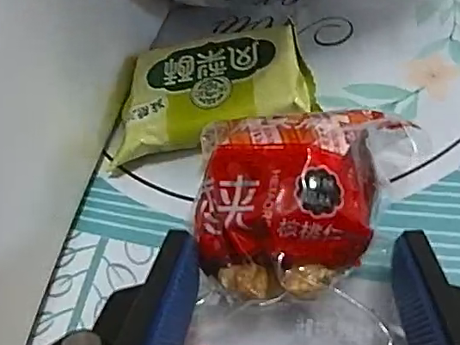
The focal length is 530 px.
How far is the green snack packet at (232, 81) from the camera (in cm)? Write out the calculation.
True size ≈ 6.4 cm
Endpoints: (122, 112), (304, 62)
Apparent size = √((304 − 122)² + (112 − 62)²) = 189 px
Depth = focal length × true size / apparent size = 530 × 6.4 / 189 = 17.9 cm
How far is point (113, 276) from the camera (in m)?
0.147
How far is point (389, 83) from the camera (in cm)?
18.0
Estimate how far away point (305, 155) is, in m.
0.123
